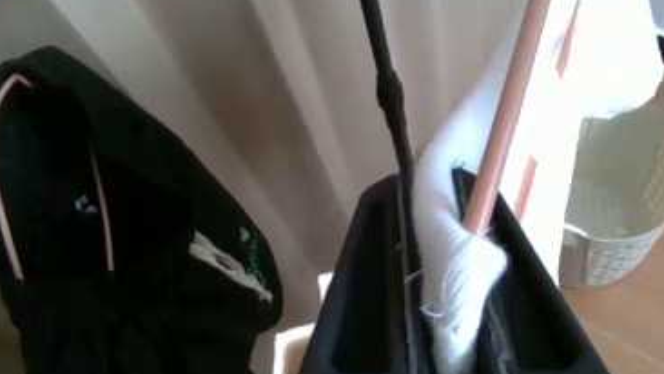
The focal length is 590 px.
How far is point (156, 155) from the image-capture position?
56.6 centimetres

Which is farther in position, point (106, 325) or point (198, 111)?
point (198, 111)

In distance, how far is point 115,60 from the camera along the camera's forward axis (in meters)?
0.72

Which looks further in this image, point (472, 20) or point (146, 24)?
point (472, 20)

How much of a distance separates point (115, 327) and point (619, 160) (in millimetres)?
1285

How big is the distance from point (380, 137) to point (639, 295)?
2.328 ft

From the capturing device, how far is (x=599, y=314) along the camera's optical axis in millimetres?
1294

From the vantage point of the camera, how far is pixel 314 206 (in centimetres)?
123.2

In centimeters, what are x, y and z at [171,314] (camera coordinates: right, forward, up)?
(-12.2, 46.0, -9.9)

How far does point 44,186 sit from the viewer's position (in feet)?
1.51

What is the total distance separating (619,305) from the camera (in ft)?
4.25

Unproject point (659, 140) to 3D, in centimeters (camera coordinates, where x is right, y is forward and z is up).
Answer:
(72.0, 123.1, 10.3)

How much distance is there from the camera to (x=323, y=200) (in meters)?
1.25

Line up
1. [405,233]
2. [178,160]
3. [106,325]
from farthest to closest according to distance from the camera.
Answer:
[178,160] → [106,325] → [405,233]

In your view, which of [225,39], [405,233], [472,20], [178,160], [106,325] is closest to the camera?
[405,233]

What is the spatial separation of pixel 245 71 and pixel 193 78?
9.2 cm

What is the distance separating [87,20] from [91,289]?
15.04 inches

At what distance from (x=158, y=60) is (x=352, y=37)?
37.5 cm

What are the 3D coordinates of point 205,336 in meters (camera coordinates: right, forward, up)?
(-0.102, 0.489, -0.124)

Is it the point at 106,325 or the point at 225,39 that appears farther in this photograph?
the point at 225,39

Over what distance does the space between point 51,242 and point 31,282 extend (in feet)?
0.26

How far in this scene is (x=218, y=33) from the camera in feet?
2.69

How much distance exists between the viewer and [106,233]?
494 millimetres
